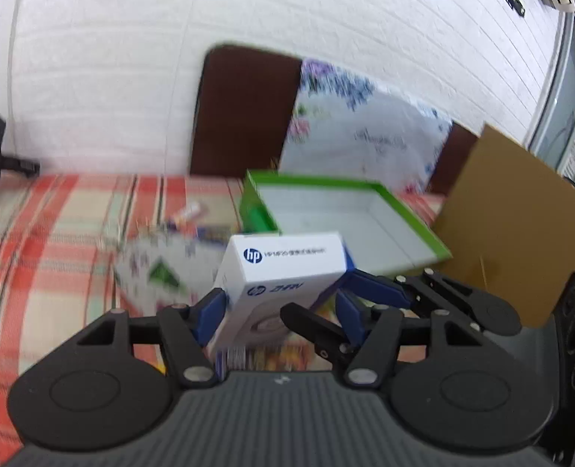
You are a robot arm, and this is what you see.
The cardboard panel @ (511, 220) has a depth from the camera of 31.5 cm.
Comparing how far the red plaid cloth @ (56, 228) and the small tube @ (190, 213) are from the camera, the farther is the small tube.
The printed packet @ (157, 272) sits 22.8 cm from the camera.
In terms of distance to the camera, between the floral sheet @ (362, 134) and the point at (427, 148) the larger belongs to the point at (427, 148).
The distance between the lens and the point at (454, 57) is 51.9 cm.
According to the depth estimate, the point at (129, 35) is 29.9 cm from the camera.
